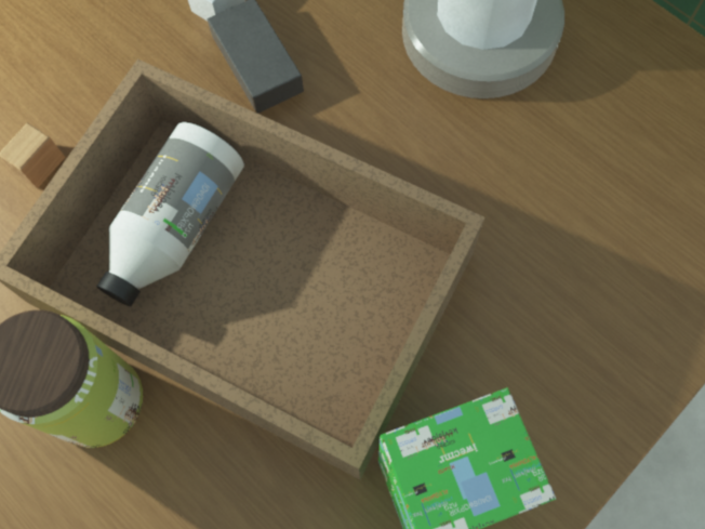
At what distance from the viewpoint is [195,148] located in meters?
0.634

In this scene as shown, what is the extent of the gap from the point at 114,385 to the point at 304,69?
0.330 meters

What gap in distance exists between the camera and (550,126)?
2.321 ft

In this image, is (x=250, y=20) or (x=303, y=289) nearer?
(x=303, y=289)

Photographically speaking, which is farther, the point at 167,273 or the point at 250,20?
the point at 250,20

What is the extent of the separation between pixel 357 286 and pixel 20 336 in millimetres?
257

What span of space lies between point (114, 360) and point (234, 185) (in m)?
0.192

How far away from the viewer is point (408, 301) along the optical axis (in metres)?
0.653

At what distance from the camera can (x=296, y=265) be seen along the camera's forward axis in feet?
2.184

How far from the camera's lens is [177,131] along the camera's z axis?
0.648 metres

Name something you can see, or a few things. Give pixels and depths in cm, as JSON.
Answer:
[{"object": "bottle", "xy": [169, 210], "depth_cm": 61.9}, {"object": "block", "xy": [255, 55], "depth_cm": 70.5}]

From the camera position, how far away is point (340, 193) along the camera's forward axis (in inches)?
26.18

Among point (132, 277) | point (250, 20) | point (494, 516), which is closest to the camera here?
point (494, 516)

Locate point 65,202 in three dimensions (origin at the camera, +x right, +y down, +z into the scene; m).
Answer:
(-0.219, -0.047, 0.629)

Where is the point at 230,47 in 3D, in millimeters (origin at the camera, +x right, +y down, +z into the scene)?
(-105, -187, 709)

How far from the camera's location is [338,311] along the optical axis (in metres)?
0.652

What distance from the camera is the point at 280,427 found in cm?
55.2

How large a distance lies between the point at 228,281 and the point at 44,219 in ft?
0.479
